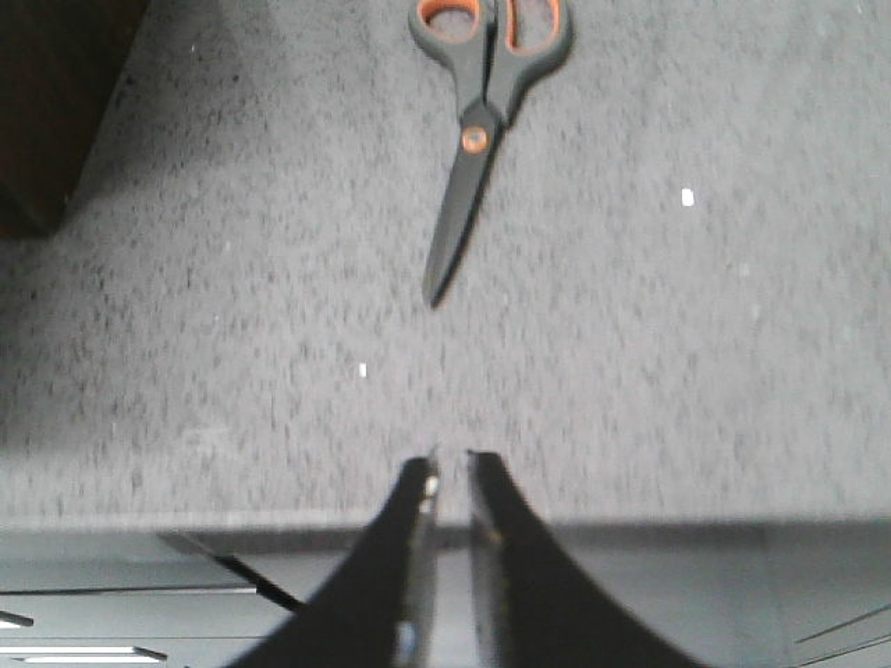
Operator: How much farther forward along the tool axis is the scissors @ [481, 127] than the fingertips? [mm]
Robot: ~207 millimeters.
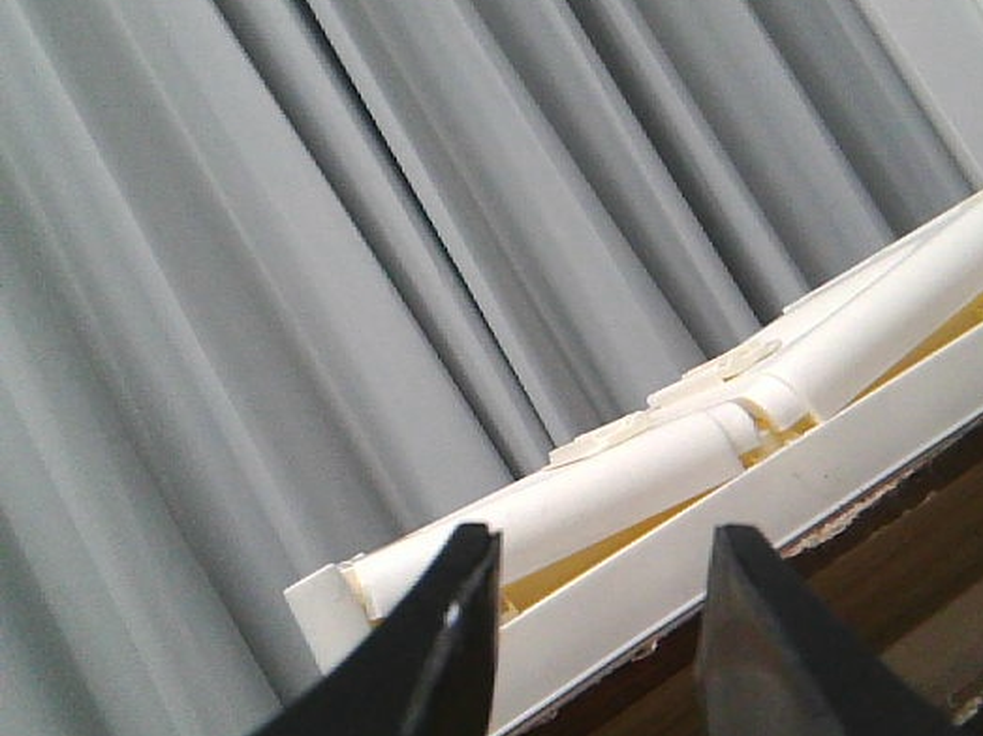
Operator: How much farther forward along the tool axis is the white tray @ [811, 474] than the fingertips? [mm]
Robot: ~184 millimeters.
